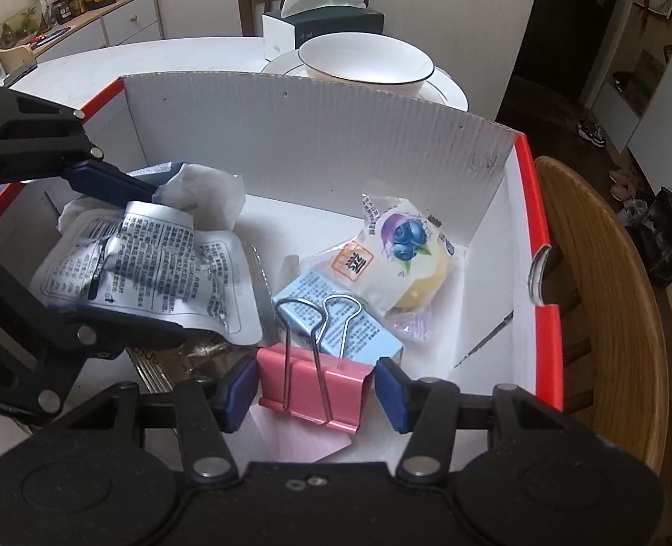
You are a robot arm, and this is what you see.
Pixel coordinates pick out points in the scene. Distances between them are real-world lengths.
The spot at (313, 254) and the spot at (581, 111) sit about 2.959 m from each other.
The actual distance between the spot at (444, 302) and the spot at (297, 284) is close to 0.102 m.
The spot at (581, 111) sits 2.083 m from the camera.
